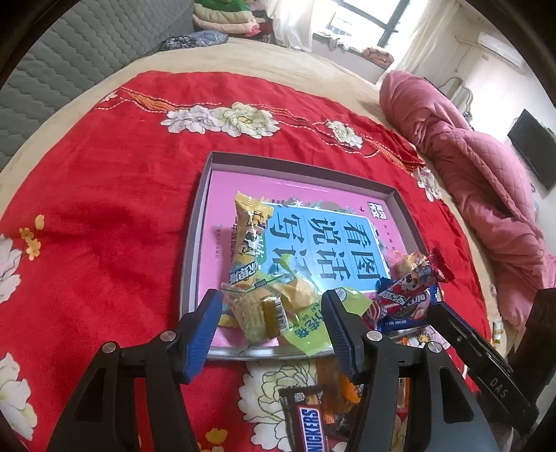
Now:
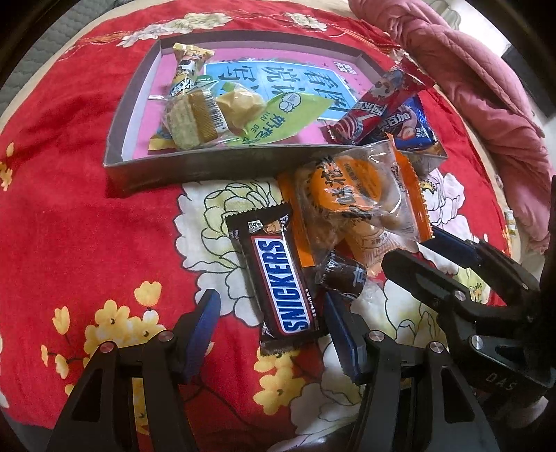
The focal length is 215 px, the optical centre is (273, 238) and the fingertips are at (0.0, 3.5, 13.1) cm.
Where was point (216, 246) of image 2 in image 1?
[269, 407]
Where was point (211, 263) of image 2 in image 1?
[264, 417]
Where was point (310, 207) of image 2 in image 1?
[337, 388]
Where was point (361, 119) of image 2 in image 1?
[386, 307]
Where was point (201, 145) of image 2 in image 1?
[267, 341]
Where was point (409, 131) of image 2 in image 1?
[421, 312]
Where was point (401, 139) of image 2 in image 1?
[413, 320]
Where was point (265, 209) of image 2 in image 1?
[307, 387]
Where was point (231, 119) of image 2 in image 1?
[288, 310]
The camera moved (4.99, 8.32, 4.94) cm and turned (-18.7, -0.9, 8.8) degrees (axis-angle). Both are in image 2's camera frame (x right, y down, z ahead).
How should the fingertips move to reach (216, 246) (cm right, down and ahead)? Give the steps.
In image 1: (269, 407)
Lens distortion: too large to triangulate
Depth by eye ≈ 12.3 cm
Right of the camera = (x - centre x) · depth / focal length = (216 - 273) · 12.3 / 215 = -3.3 cm
Down from the camera = (y - centre y) · depth / focal length = (246 - 238) · 12.3 / 215 = 0.5 cm
Offset = (right, down, depth) - fingertips = (-3.3, 0.5, 12.3) - (0.0, 3.5, 13.1) = (-3.3, -3.0, -0.8) cm
Is that point where the fingertips would close? no
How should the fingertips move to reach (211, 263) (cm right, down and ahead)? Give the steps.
In image 1: (264, 417)
Lens distortion: too large to triangulate
Depth by eye ≈ 12.0 cm
Right of the camera ≈ -3.6 cm
Down from the camera ≈ 1.5 cm
Offset = (right, down, depth) - fingertips = (-3.6, 1.5, 12.0) - (0.0, 3.5, 13.1) = (-3.6, -2.0, -1.1) cm
Is that point where the fingertips would close? no
